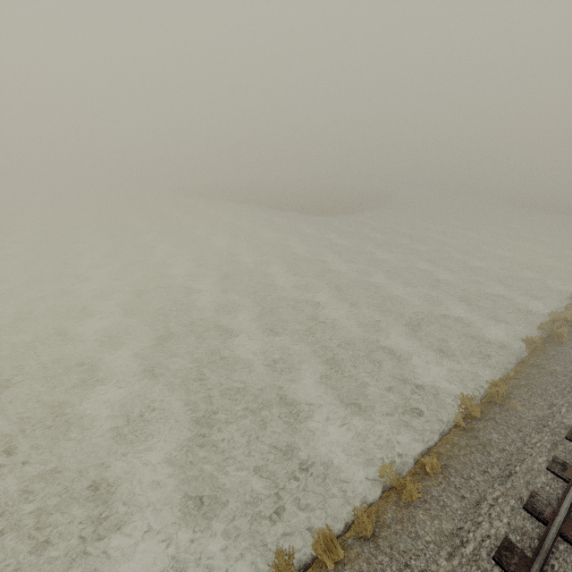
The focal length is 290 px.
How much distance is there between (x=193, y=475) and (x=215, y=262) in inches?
636

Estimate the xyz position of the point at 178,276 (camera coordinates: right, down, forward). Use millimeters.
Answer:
(-7149, -623, 18984)

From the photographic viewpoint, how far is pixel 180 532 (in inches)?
240

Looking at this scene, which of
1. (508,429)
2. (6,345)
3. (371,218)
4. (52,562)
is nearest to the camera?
(52,562)

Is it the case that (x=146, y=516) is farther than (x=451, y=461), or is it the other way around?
(x=451, y=461)

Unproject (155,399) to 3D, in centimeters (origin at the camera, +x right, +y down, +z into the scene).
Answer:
(-431, 372, 941)

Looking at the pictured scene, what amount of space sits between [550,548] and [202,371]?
382 inches

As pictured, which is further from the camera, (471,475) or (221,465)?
(221,465)

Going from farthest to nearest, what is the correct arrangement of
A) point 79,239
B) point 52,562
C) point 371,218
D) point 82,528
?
point 371,218 > point 79,239 > point 82,528 > point 52,562

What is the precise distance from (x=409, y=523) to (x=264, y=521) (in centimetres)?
303

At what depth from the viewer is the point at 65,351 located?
1168 centimetres

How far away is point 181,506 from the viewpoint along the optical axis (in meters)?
6.54

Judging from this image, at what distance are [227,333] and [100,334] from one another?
5655 millimetres

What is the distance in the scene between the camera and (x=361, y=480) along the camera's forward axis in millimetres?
7094

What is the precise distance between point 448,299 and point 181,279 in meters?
16.3

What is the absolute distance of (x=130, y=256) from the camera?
887 inches

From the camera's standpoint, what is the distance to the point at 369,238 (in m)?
28.9

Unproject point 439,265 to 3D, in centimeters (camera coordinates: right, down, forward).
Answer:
(1170, -153, 2183)

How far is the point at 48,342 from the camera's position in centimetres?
1223

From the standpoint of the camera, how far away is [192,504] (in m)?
6.57

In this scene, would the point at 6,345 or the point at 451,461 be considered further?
the point at 6,345
